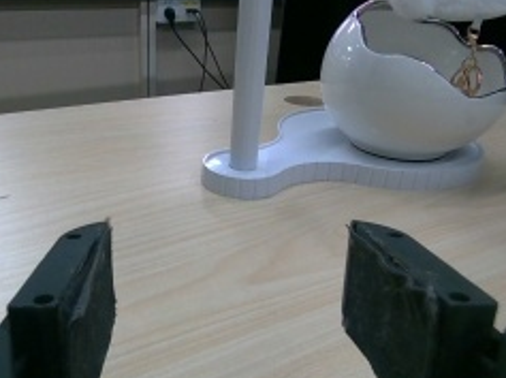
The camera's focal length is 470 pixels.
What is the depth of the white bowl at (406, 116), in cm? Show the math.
Real size ≈ 12.3 cm
Opposite edges: (327, 48), (486, 127)
Apparent size = √((486 − 327)² + (127 − 48)²) = 178 px
Distance from the camera = focal length × real size ÷ apparent size = 470 × 12.3 ÷ 178 = 32.5 cm
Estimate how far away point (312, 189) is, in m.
0.328
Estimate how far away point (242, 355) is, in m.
0.184
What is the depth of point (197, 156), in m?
0.377
